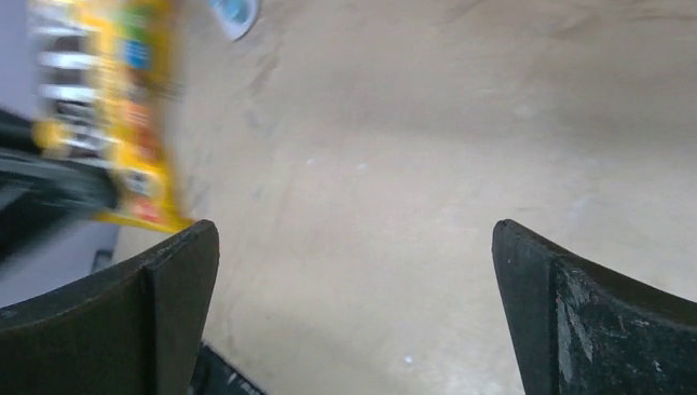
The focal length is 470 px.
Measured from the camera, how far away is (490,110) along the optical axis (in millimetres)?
339

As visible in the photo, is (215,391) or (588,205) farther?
(215,391)

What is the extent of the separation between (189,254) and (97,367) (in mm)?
44

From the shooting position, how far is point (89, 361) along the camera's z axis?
0.080 metres

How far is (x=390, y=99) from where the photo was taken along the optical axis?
0.408 meters

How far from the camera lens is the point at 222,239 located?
1.796ft

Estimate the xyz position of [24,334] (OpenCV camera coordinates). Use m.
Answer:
(-0.044, 0.019, 0.065)

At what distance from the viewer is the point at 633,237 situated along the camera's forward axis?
26.3 centimetres

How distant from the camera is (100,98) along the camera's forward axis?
6.50 inches

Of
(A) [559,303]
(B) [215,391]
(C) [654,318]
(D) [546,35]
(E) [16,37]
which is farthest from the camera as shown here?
(E) [16,37]

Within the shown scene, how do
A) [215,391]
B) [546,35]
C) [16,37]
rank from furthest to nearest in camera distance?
[16,37] → [215,391] → [546,35]

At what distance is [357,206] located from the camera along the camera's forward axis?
0.413 m

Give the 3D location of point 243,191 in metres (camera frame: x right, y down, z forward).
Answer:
(-0.119, -0.007, 0.537)

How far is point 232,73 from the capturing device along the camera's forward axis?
60.2 cm

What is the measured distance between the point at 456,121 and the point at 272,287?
247 mm

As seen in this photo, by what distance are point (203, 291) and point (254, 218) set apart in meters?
0.383

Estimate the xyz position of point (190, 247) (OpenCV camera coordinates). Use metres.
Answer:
(-0.042, 0.013, 0.125)

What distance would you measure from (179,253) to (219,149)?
1.608 feet

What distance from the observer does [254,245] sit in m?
0.506

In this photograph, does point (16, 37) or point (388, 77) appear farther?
point (16, 37)

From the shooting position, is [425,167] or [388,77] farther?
[388,77]

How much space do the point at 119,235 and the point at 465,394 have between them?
62.9 cm

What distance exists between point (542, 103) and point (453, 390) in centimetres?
20.5
